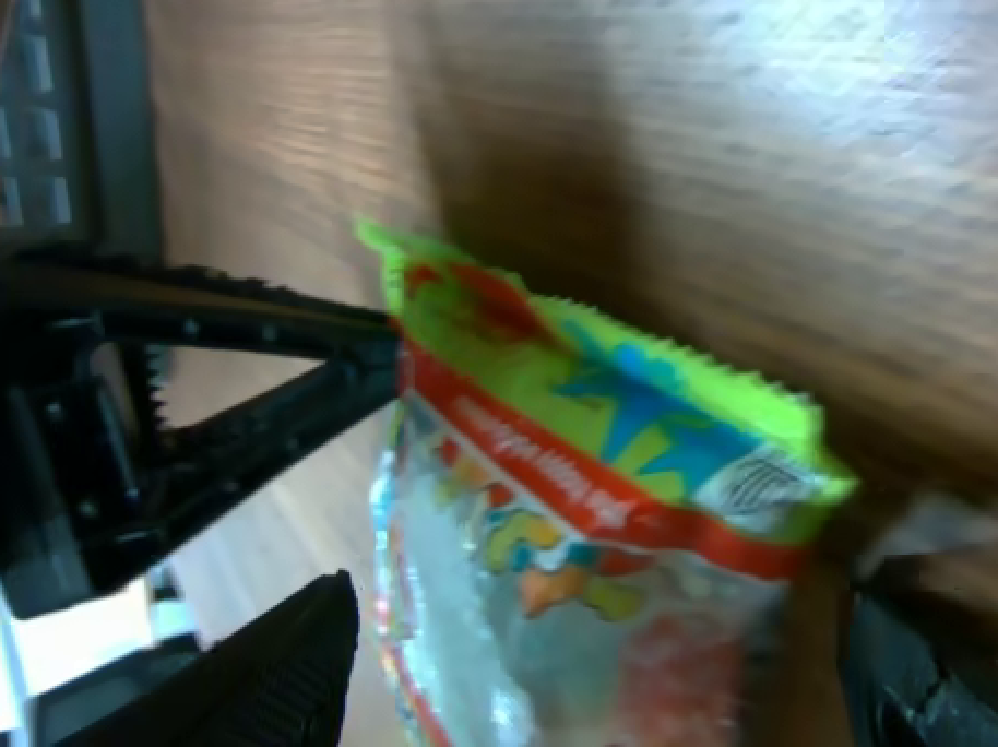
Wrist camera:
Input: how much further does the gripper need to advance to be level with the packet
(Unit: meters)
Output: about 0.015 m
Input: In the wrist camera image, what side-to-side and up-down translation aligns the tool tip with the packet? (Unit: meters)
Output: right by 0.002 m and up by 0.009 m
